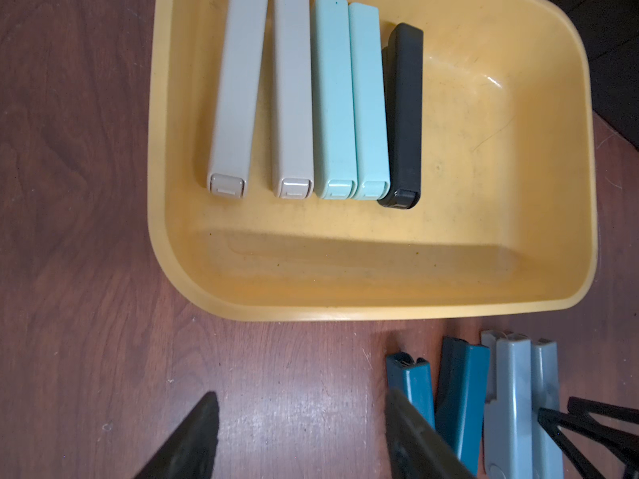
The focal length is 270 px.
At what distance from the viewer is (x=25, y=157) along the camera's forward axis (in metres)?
0.164

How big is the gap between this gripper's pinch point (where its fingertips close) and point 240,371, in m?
0.129

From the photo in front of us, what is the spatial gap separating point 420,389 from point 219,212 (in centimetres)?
20.7

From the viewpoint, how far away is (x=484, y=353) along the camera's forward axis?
24.5cm

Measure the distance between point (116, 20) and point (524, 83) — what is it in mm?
379

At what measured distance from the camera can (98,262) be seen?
0.174 meters

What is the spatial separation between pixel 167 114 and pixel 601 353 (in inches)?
20.60

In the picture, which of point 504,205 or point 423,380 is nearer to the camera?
point 423,380

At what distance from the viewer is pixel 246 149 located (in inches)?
7.11

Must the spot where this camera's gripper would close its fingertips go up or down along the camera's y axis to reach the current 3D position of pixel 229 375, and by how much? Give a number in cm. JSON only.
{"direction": "down", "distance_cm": 4.5}

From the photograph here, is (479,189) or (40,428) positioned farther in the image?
(479,189)

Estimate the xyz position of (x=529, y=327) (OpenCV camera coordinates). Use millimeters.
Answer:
(235, 93, 313)

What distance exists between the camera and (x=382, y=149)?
8.49 inches

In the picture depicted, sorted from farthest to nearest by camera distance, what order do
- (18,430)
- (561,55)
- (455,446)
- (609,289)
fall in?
(609,289)
(561,55)
(455,446)
(18,430)

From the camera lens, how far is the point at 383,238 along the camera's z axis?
252 millimetres

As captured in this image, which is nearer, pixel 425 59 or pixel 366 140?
pixel 366 140

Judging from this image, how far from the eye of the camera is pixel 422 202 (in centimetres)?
26.9

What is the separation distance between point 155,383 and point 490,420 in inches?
12.06

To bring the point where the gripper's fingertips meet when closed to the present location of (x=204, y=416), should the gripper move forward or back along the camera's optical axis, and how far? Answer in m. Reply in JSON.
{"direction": "back", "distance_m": 0.020}

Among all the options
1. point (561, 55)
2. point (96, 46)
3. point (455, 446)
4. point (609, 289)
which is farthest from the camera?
point (609, 289)

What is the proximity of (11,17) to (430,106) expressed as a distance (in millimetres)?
332

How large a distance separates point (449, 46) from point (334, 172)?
19.7 centimetres

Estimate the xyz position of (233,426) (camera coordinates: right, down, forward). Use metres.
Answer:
(-0.065, 0.132, 0.198)

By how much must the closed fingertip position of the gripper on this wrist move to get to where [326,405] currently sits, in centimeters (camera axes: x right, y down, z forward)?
(1.0, 7.9, 13.0)

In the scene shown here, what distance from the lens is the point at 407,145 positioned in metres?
0.224

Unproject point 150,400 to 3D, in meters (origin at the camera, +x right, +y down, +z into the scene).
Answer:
(-0.118, 0.105, 0.180)

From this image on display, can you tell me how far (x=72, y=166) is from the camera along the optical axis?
17.2 centimetres
